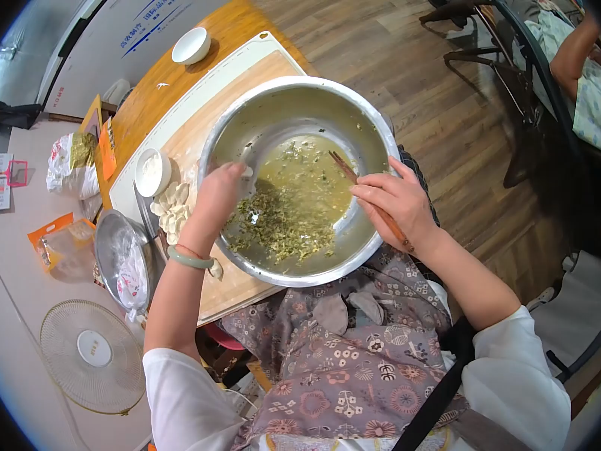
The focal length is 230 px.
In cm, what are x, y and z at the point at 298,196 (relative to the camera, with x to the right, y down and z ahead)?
(-0.4, -5.8, 46.1)

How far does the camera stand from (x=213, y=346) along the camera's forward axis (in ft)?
2.80

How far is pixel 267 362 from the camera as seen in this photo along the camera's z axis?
48.5 cm

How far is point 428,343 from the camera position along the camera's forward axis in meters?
0.22

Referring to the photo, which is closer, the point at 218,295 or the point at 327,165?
the point at 327,165

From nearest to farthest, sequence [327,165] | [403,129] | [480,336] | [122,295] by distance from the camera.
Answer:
1. [480,336]
2. [327,165]
3. [122,295]
4. [403,129]

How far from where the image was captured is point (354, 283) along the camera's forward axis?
44.3 centimetres

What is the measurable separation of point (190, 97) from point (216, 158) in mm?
309

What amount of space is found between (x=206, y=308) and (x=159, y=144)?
1.654ft

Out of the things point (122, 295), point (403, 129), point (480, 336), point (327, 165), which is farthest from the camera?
point (403, 129)

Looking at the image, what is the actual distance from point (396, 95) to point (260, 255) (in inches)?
36.82

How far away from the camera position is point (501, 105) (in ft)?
2.38

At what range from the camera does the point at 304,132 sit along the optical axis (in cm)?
44.3

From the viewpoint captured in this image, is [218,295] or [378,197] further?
[218,295]

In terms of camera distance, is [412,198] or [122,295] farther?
[122,295]

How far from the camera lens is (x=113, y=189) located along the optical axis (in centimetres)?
65.5

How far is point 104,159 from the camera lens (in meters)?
0.67

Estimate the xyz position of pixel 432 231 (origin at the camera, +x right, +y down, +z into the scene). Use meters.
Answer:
(0.167, 0.008, 0.260)

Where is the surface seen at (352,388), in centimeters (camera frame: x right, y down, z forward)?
(4.8, 15.5, 17.6)

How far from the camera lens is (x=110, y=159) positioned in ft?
2.12

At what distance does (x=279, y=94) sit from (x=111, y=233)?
694 mm

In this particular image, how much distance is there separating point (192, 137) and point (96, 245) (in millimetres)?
559

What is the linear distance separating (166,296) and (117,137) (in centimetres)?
78.0
